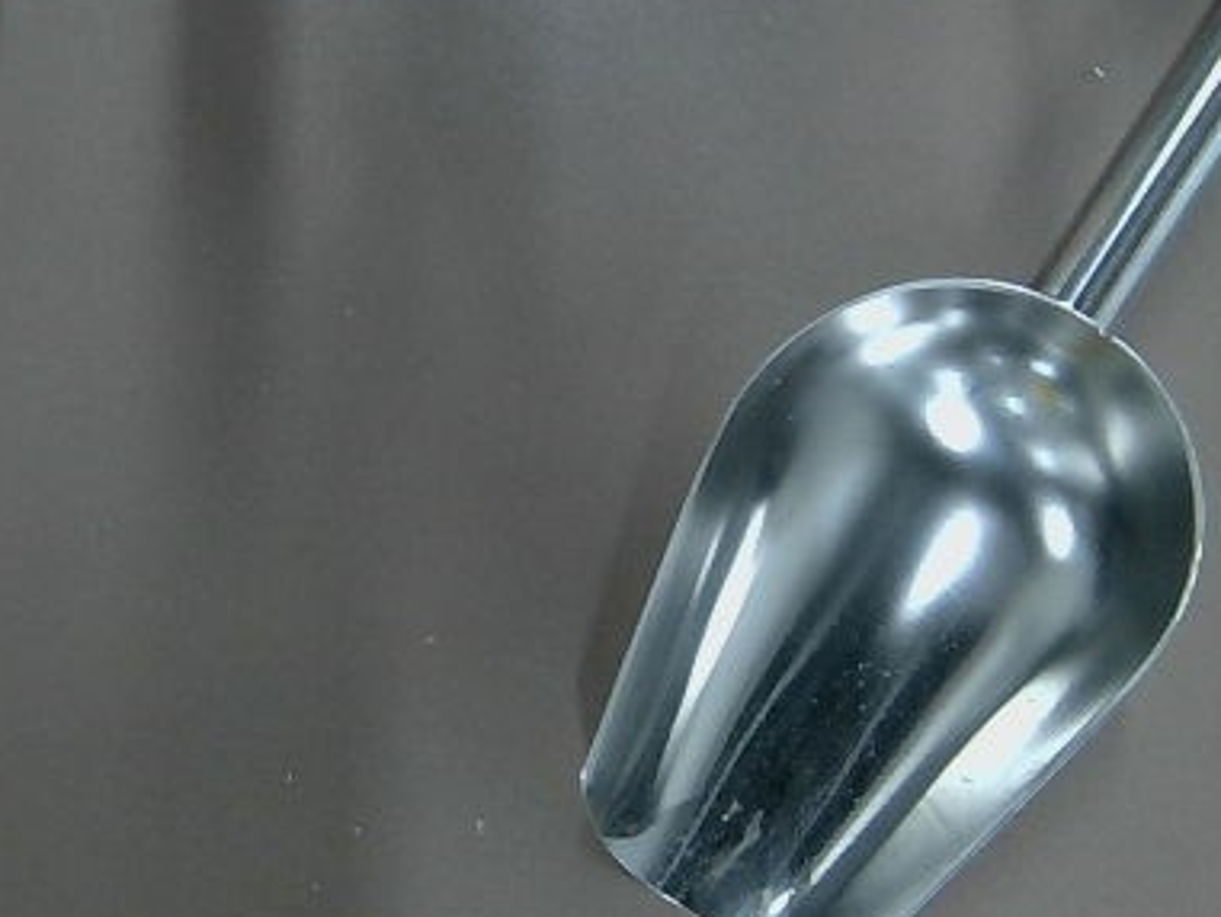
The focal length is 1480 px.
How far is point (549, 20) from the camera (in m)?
0.35
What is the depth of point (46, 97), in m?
0.35
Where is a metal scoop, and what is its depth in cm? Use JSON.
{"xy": [902, 633], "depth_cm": 30.7}
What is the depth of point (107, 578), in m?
0.34
